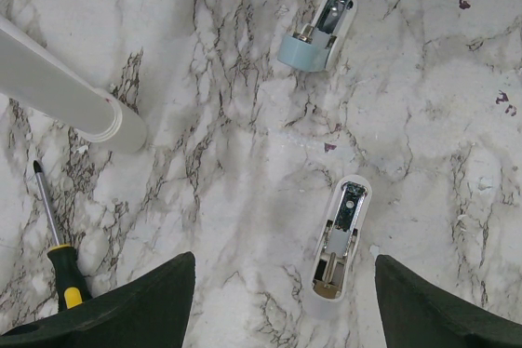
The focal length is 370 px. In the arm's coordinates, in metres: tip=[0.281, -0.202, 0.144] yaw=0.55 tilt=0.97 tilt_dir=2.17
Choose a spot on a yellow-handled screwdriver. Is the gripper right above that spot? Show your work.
Yellow-handled screwdriver: at (71, 287)
Where the gripper would land: (305, 258)
Offset right in the picture ~ -0.173 m
Offset up in the picture ~ -0.020 m
Picture right, in the arm's axes = (cos(yaw), sin(yaw)) = (cos(0.55), sin(0.55)) = (0.853, 0.523)
Picture up, in the arm's axes = (-sin(yaw), cos(yaw)) = (-0.523, 0.853)
Move = offset right * picture right + offset up * picture up = -0.173 * (0.853, 0.523) + (-0.020) * (-0.523, 0.853) = (-0.137, -0.108) m
Target = tip + move = (0.281, -0.202) + (-0.137, -0.108) = (0.144, -0.310) m
Length of the move = sqrt((-0.137)**2 + (-0.108)**2) = 0.174 m
Lined up (within 0.02 m)? 0.174 >= 0.02, so no
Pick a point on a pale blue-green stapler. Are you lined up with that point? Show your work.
Pale blue-green stapler: at (311, 50)
Where the gripper would land: (305, 258)
Offset right in the picture ~ 0.009 m
Offset up in the picture ~ 0.125 m
Picture right, in the arm's axes = (cos(yaw), sin(yaw)) = (cos(0.55), sin(0.55)) = (0.853, 0.523)
Picture up, in the arm's axes = (-sin(yaw), cos(yaw)) = (-0.523, 0.853)
Move = offset right * picture right + offset up * picture up = 0.009 * (0.853, 0.523) + 0.125 * (-0.523, 0.853) = (-0.058, 0.111) m
Target = tip + move = (0.281, -0.202) + (-0.058, 0.111) = (0.223, -0.091) m
Length of the move = sqrt((-0.058)**2 + 0.111**2) = 0.125 m
Lined up (within 0.02 m)? 0.125 >= 0.02, so no
